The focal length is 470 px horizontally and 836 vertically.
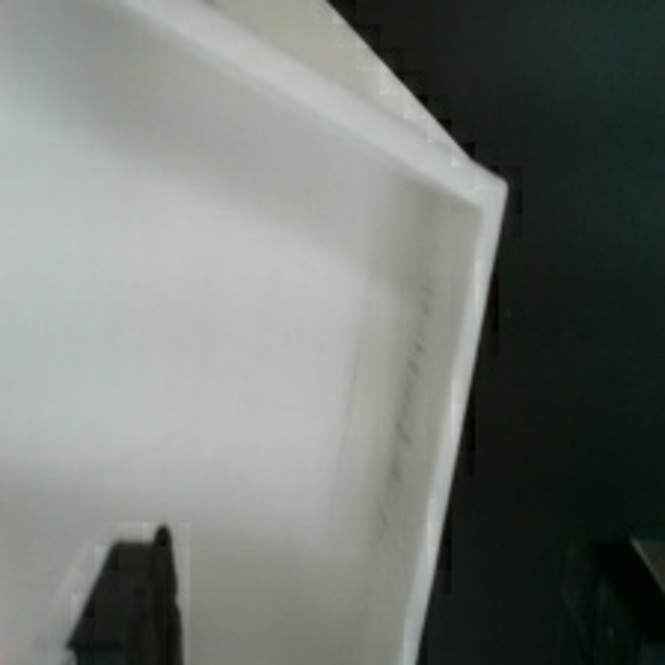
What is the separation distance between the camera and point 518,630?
0.245m

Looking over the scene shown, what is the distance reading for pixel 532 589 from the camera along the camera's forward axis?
0.243 meters

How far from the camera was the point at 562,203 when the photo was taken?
0.219m

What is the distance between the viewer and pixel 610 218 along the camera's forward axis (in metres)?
0.225

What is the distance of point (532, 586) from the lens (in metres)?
0.243

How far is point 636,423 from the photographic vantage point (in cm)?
24.4

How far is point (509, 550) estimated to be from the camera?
9.34 inches

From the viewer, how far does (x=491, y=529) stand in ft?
0.765
